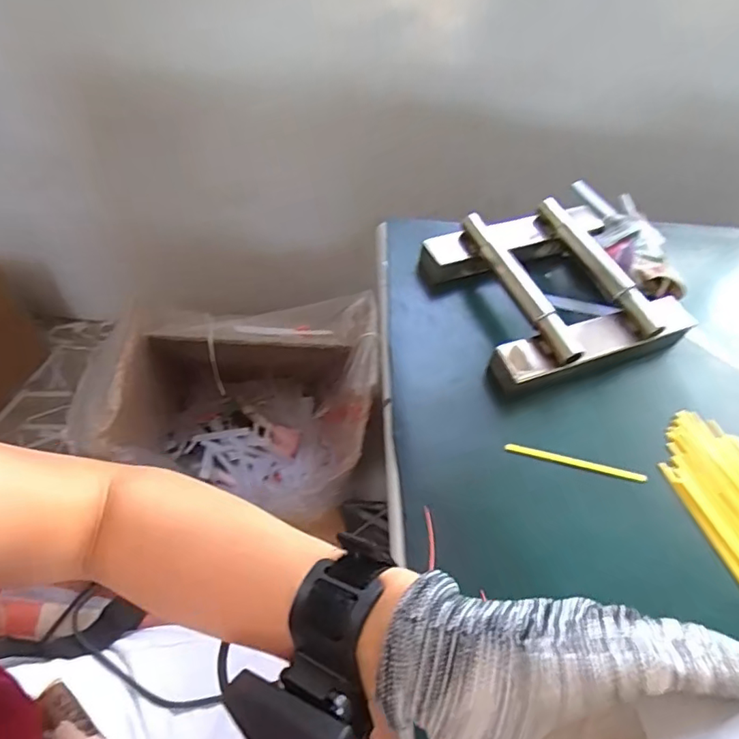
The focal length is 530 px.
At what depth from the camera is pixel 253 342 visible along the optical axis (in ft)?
2.877

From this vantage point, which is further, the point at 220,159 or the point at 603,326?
the point at 220,159

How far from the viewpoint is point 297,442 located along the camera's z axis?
99.0 centimetres

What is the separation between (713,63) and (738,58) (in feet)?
0.124

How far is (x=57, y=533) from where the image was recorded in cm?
25.4

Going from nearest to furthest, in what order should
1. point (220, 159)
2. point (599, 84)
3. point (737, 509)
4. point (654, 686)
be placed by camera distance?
point (654, 686)
point (737, 509)
point (599, 84)
point (220, 159)

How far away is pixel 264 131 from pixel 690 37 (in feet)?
2.692

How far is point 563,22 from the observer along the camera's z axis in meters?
0.828

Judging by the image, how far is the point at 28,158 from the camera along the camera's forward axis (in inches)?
43.38

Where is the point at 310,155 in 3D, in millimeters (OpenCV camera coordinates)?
(-126, -458, 1136)

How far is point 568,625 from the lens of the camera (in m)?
0.191

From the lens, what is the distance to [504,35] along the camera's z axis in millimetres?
835

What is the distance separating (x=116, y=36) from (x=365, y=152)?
477mm

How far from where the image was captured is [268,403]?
1.052 meters

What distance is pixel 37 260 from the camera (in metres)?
1.304

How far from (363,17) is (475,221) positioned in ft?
1.618

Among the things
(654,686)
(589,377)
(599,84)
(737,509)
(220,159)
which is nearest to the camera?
(654,686)

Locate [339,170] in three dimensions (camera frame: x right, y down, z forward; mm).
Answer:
(-66, -435, 1165)

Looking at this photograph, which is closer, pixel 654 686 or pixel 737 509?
pixel 654 686

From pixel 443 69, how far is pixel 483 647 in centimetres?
94.3

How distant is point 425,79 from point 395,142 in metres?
0.160

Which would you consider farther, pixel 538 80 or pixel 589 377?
pixel 538 80

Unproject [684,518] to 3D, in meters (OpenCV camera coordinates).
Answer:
(0.237, 0.112, 0.402)
